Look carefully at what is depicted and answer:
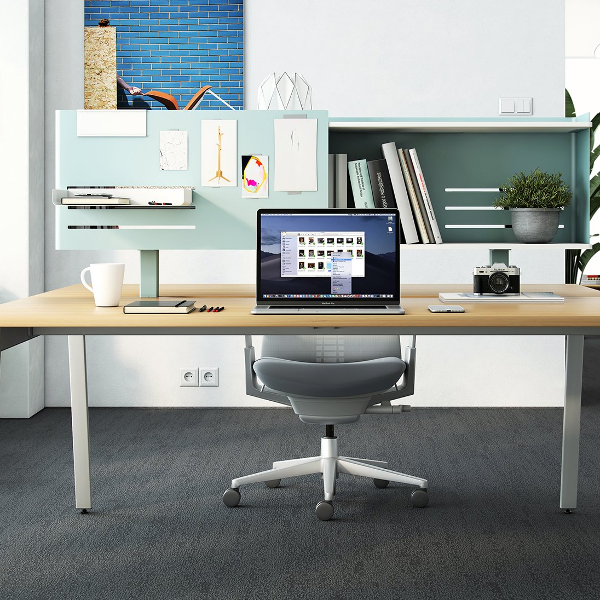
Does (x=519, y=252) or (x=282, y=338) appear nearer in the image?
(x=282, y=338)

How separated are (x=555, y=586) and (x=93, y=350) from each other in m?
2.84

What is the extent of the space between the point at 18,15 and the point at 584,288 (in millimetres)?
2944

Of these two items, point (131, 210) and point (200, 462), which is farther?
point (200, 462)

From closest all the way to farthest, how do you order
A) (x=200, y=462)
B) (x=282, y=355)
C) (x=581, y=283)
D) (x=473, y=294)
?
(x=473, y=294) < (x=282, y=355) < (x=200, y=462) < (x=581, y=283)

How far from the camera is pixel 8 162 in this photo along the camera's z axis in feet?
12.7

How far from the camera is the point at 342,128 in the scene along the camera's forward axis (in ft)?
7.91

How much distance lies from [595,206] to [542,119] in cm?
289

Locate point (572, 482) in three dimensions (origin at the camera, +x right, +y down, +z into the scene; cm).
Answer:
(91, 61, 254)

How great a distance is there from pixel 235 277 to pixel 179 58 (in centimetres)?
114

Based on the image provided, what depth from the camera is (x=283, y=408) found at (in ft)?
13.7

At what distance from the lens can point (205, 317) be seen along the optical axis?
5.99ft

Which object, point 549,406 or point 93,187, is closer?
point 93,187

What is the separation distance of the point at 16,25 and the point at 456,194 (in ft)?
8.00

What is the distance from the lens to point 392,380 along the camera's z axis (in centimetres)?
243

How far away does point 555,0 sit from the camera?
156 inches

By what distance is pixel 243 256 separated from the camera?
4125mm

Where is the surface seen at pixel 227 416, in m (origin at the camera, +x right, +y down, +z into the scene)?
(-0.37, 0.60, 4.00)

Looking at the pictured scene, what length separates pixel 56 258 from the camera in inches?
162

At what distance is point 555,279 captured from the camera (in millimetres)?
4061

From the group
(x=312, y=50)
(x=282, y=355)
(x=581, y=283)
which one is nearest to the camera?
(x=282, y=355)

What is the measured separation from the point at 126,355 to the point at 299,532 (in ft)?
6.68

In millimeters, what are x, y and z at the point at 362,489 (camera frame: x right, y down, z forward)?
(229, 690, 2810)
